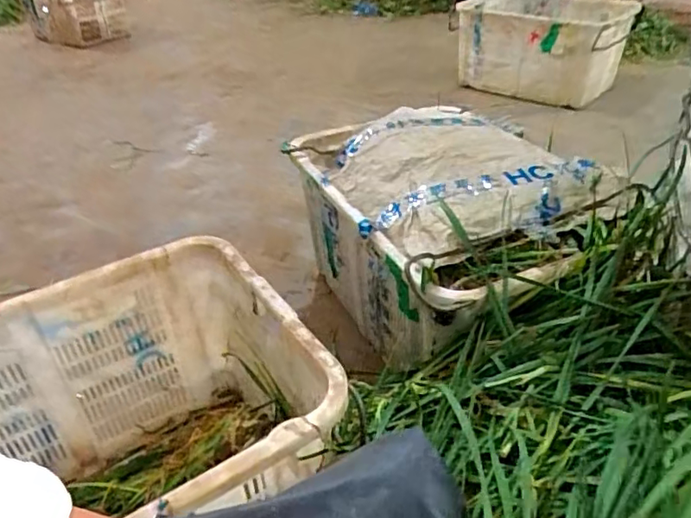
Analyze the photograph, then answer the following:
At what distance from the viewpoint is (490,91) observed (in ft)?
6.924

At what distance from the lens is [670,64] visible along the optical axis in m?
2.272

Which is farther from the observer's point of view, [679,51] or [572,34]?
[679,51]

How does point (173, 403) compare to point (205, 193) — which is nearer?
point (173, 403)

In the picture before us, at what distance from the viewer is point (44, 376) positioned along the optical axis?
862mm

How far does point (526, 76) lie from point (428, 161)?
129.4cm

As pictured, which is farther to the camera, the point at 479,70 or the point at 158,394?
the point at 479,70

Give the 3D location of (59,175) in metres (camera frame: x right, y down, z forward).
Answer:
(-0.895, -0.260, 1.733)

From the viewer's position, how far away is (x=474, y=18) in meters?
1.825

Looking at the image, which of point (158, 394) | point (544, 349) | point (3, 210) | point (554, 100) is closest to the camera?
point (544, 349)

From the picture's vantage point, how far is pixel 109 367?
0.926 m

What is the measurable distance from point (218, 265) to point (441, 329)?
381 millimetres

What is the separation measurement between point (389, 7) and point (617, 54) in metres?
1.092

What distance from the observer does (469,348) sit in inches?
31.48

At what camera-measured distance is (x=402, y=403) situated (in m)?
0.772

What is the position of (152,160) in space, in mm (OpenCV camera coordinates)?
(-614, -314, 1763)

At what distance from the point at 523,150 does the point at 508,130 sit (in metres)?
0.116

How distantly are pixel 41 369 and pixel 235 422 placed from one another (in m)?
0.316

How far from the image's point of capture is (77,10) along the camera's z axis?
7.667 feet

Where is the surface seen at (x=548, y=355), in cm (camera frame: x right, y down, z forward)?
(26.3, 12.5, 72.0)

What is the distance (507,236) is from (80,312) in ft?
2.193

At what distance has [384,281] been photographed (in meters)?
0.947

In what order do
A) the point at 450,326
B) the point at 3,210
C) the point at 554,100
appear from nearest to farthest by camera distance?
the point at 450,326 → the point at 3,210 → the point at 554,100
